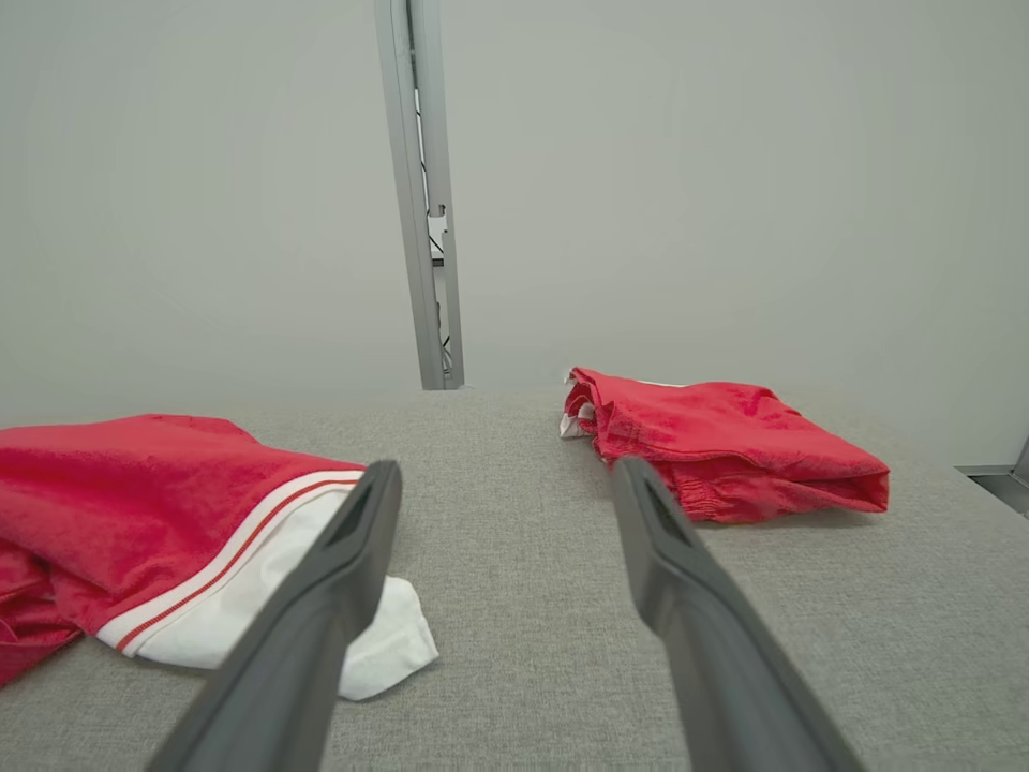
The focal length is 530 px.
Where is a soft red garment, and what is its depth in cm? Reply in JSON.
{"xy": [750, 464], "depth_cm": 29.1}
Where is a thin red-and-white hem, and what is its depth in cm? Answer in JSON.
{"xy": [136, 625], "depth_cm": 22.1}
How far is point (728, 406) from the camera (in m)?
0.367
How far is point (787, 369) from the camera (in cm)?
82.5
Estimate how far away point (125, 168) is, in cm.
68.9
